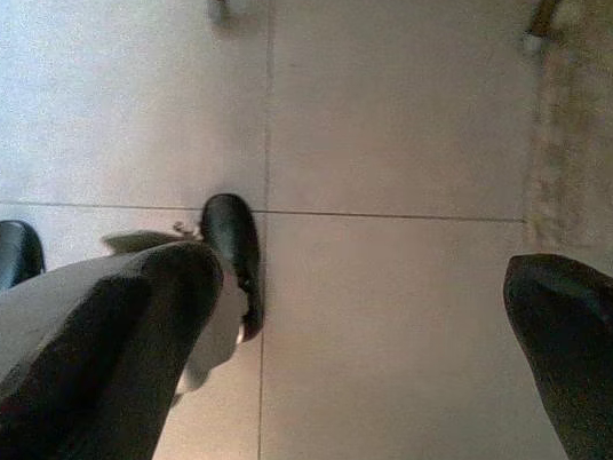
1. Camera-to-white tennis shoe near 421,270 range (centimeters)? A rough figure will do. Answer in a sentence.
I'd need a view that shows the white tennis shoe, and this one doesn't.
2. What's the range from the camera to the black shoe near 233,254 (centimeters)? A rough figure will do. Answer in a sentence.
The black shoe near 233,254 sits about 59 centimetres away.
3. Where in the image can you see the light tiled floor?
381,311
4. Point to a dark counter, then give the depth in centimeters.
I can't answer that: there isn't a dark counter in the photo.
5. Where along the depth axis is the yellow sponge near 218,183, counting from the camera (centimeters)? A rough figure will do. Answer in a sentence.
I can't answer that: there isn't a yellow sponge in the photo.
